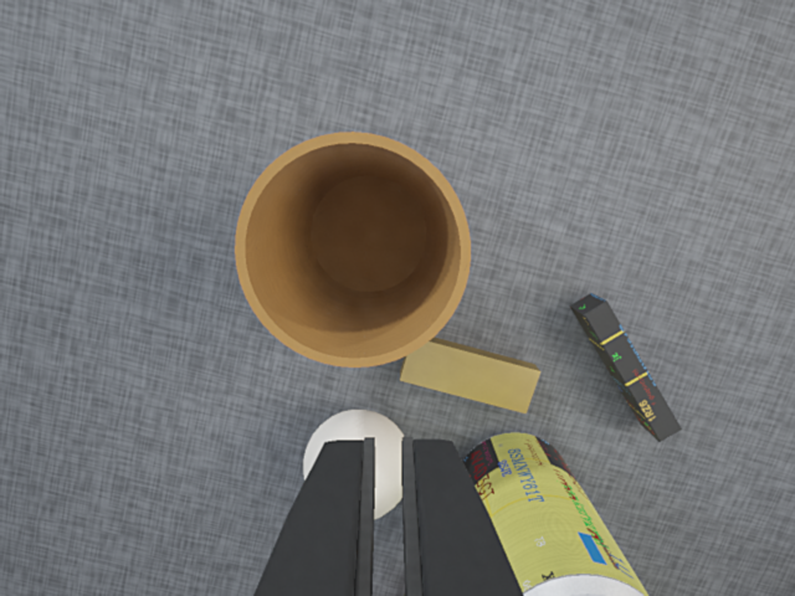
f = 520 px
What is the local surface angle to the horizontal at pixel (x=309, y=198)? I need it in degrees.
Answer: 82 deg
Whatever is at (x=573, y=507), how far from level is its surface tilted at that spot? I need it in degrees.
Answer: 90 deg
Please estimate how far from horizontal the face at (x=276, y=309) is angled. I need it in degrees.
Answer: 90 deg
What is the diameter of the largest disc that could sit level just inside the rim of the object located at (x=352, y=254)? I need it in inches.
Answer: 3 inches
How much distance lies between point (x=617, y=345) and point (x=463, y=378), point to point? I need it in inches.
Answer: 3 inches
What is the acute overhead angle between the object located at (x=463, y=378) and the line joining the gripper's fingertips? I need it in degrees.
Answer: 15 deg
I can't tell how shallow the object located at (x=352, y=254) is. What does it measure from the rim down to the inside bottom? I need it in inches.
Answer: 4 inches
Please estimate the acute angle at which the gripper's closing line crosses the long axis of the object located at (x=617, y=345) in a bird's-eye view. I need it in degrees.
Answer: 57 deg
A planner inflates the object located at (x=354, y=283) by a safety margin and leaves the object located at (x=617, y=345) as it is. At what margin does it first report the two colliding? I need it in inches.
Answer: 3 inches
